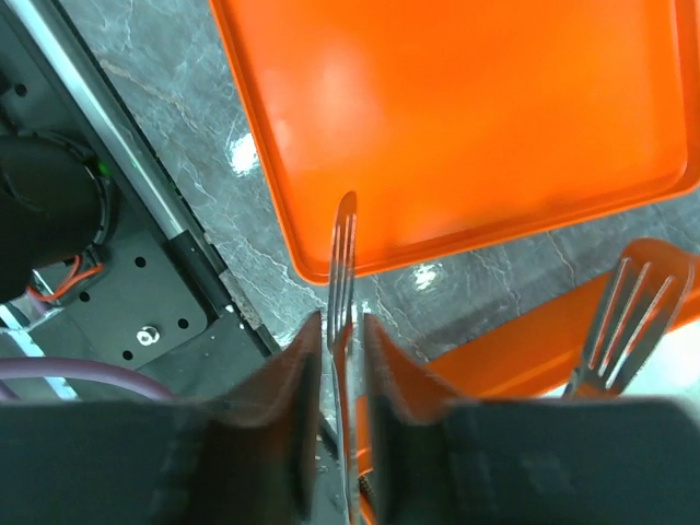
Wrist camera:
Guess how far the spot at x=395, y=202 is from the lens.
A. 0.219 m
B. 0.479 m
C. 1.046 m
A
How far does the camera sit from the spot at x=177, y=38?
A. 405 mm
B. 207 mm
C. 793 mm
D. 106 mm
B
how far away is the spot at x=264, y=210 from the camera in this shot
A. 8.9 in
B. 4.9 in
A
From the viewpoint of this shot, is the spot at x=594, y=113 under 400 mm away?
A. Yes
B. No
A
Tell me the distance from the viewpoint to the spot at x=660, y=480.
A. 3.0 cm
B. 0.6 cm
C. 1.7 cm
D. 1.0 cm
A
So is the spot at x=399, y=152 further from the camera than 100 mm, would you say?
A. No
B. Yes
B
